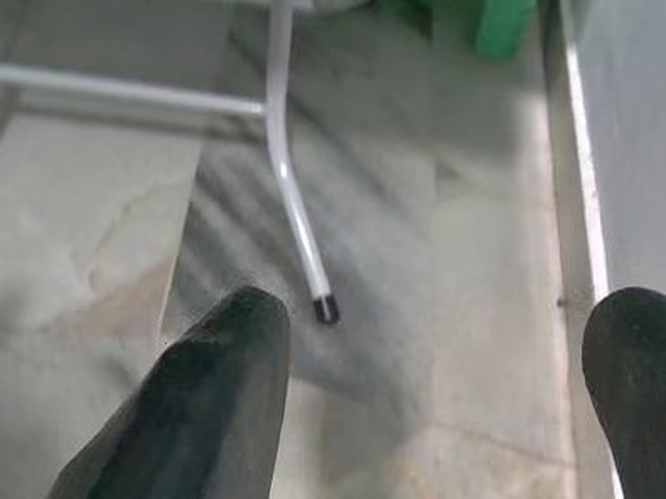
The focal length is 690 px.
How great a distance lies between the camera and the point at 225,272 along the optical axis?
33.58 inches

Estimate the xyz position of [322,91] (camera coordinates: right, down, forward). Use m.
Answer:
(-0.015, -0.231, 1.029)

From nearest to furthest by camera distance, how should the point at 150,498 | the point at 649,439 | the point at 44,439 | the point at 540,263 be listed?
the point at 150,498, the point at 649,439, the point at 44,439, the point at 540,263

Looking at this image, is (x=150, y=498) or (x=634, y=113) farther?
(x=634, y=113)

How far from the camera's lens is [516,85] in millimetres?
1092

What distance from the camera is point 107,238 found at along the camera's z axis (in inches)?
33.94

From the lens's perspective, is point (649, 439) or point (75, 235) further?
point (75, 235)

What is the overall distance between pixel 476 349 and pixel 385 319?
0.391 feet

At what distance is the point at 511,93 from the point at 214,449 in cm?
109.0

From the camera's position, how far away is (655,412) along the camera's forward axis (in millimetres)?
76

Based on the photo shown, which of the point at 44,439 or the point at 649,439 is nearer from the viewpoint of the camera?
the point at 649,439

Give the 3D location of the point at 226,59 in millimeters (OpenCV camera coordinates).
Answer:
(-154, -275, 1030)

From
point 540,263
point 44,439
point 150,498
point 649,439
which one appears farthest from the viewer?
point 540,263

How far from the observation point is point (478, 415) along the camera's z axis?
31.32 inches

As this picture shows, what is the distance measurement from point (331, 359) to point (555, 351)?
286 millimetres

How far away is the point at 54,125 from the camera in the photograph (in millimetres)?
937

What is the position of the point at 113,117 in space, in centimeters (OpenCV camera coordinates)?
(-29.3, -17.6, 95.4)

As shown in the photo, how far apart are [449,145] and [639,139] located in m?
0.290

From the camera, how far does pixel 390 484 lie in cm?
74.4

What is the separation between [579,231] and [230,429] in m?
0.879

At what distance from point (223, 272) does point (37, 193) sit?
9.99 inches

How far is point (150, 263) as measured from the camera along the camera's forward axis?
85.0cm

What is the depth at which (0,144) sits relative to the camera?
91.6cm
